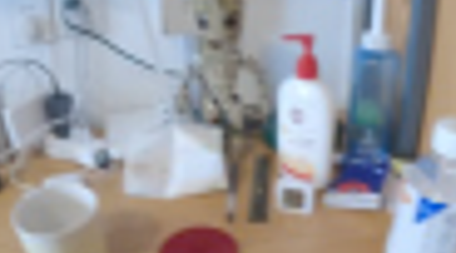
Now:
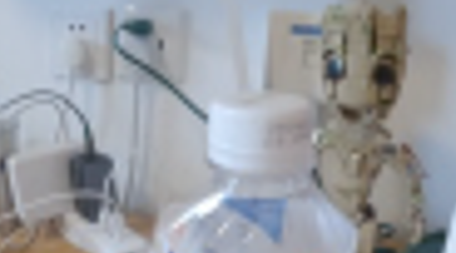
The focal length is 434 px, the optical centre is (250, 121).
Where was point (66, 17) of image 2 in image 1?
[18, 2]
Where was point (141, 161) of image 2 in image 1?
[85, 92]
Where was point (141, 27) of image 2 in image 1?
[72, 2]
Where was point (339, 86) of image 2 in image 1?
[206, 30]
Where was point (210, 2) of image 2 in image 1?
out of view
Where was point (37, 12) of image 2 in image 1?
out of view
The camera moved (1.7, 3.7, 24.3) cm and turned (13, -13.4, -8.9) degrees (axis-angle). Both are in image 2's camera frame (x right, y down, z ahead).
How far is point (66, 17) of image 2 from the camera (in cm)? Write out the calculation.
Match in image 1: (18, 2)
Lens distortion: too large to triangulate
Depth ≈ 48.2 cm
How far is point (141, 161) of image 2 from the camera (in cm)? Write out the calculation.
Match in image 1: (85, 92)
Lens distortion: too large to triangulate
Depth ≈ 50.5 cm
